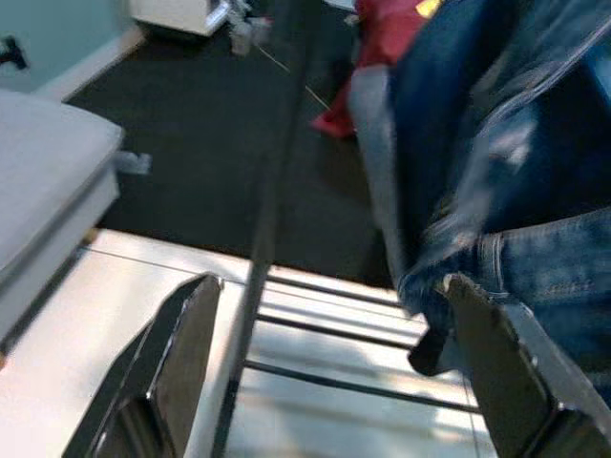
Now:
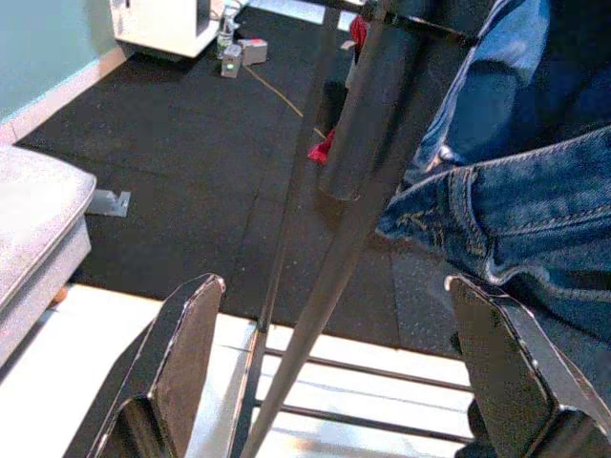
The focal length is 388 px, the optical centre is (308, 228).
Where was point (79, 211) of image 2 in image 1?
[108, 153]
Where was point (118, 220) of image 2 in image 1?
[140, 178]
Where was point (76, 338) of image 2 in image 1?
[105, 270]
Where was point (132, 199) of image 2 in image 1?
[150, 161]
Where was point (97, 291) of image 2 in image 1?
[122, 234]
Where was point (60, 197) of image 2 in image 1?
[91, 140]
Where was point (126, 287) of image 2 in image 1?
[147, 231]
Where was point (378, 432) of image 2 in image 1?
[366, 353]
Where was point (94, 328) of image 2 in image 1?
[120, 263]
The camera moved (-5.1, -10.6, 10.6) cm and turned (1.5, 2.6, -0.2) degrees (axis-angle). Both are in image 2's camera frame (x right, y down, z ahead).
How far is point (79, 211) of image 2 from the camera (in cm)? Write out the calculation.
Same point in image 1: (108, 153)
Lens distortion: small
With the camera's turn undone = (108, 153) rotated by (-1.5, -2.6, 0.2) degrees = (86, 161)
Disparity in y = 161 - 211 = -50 px
Pixels from centre = 161 - 228 = -67 px
Depth = (focal length × move down - pixels from centre × move ahead) / disparity = (388 × (-10.6) - (-67) × 10.6) / (-50) = (-4112.8 - (-710.2)) / (-50) = -3402.6 / (-50) = 68.1 cm
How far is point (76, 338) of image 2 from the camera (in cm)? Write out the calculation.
Same point in image 1: (105, 270)
Lens distortion: small
With the camera's turn undone = (105, 270) rotated by (-1.5, -2.6, 0.2) degrees = (81, 281)
Disparity in y = 281 - 338 = -57 px
Pixels from centre = 281 - 228 = 53 px
Depth = (focal length × move down - pixels from centre × move ahead) / disparity = (388 × (-10.6) - 53 × 10.6) / (-57) = (-4112.8 - 561.8) / (-57) = -4674.6 / (-57) = 82.0 cm
